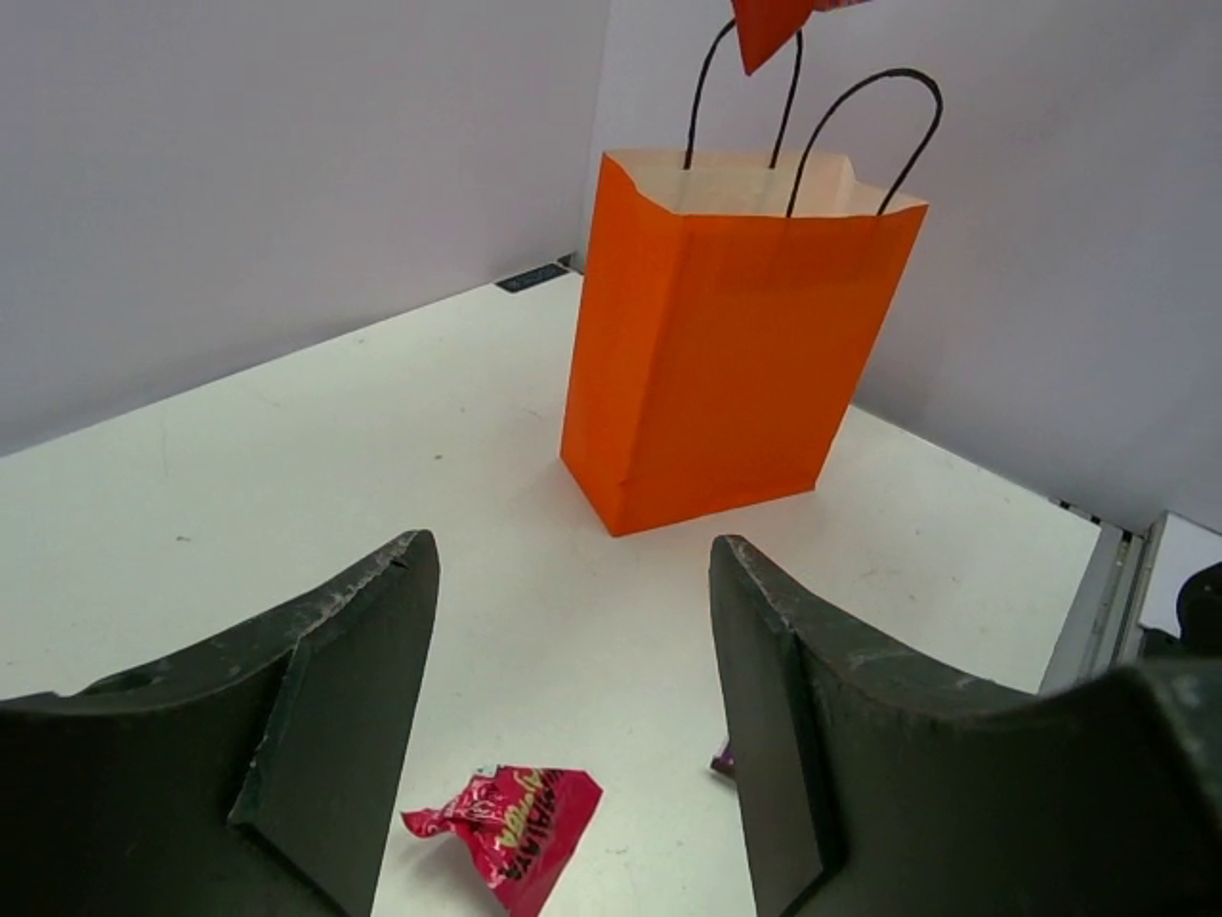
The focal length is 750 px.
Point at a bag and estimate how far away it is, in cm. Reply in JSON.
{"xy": [745, 272], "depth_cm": 47.8}
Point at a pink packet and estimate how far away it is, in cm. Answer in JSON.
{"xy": [520, 820], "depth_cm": 38.5}
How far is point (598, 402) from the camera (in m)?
0.584
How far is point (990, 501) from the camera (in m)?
0.710
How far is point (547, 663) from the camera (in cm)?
50.1
